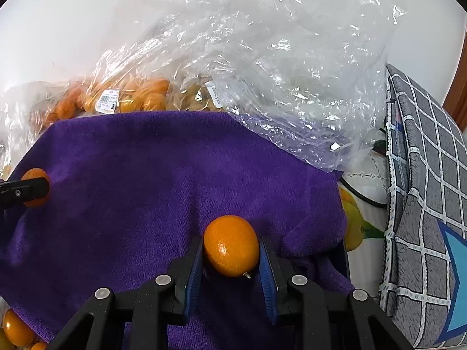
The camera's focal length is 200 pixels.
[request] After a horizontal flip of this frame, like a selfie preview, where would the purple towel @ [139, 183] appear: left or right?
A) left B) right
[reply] B)
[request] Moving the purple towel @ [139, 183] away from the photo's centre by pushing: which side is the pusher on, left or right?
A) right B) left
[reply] A)
